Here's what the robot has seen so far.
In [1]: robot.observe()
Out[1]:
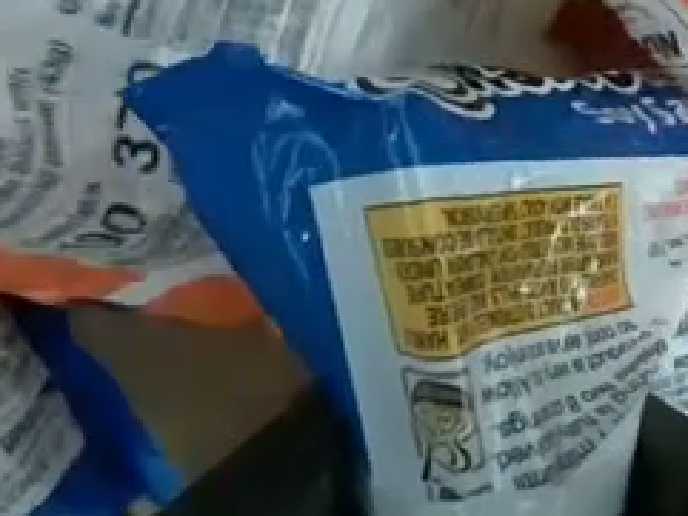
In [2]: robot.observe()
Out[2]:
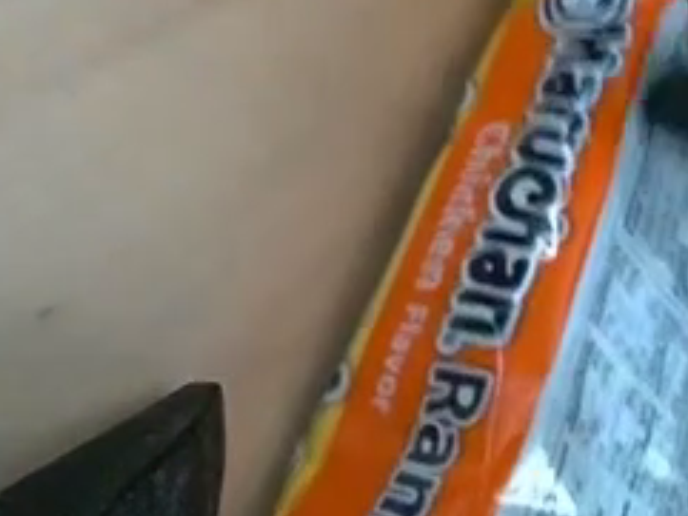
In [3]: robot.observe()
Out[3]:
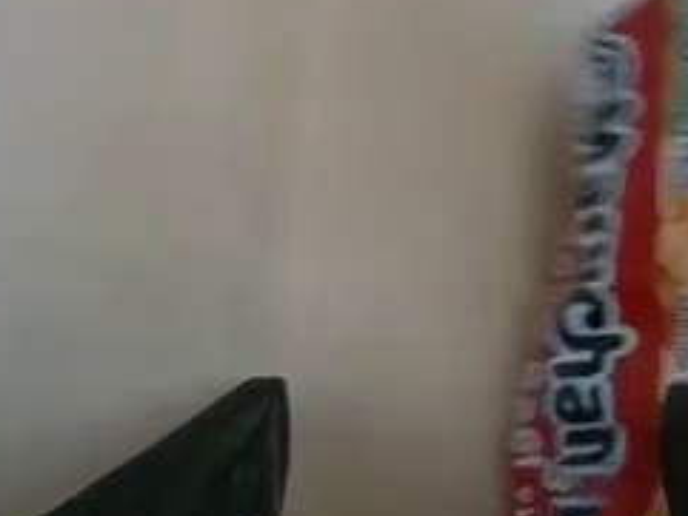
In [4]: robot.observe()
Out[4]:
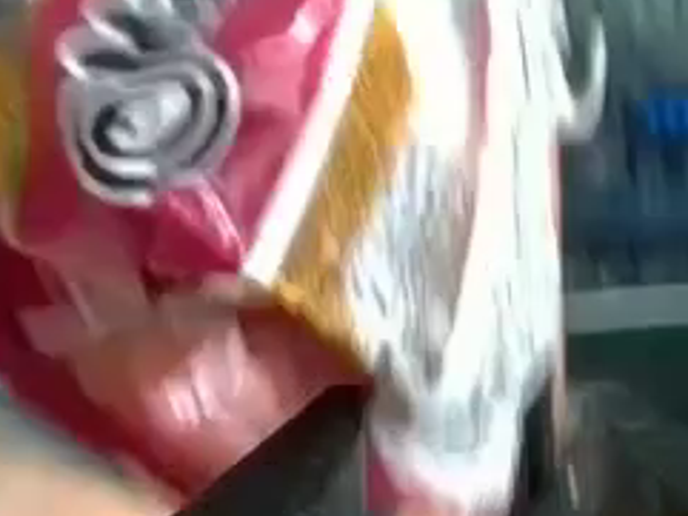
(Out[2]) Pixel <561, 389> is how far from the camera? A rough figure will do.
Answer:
about 122mm
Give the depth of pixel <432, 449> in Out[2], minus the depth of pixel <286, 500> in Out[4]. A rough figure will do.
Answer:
39mm
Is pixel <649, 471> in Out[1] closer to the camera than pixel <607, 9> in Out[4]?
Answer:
yes
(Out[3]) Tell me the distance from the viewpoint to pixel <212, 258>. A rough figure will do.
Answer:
about 99mm
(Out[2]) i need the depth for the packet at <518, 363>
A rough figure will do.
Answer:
about 117mm
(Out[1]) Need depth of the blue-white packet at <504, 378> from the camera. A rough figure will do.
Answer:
about 78mm
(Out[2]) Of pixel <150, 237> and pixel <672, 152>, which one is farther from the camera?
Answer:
pixel <672, 152>
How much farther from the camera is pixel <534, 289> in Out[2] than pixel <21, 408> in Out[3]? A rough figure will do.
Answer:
34mm
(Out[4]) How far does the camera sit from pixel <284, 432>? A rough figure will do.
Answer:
about 91mm
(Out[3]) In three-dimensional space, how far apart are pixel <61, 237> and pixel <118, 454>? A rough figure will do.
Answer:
about 22mm
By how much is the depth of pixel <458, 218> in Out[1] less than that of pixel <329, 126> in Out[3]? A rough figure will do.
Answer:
33mm
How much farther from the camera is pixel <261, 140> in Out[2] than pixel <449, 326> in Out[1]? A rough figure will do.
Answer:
30mm
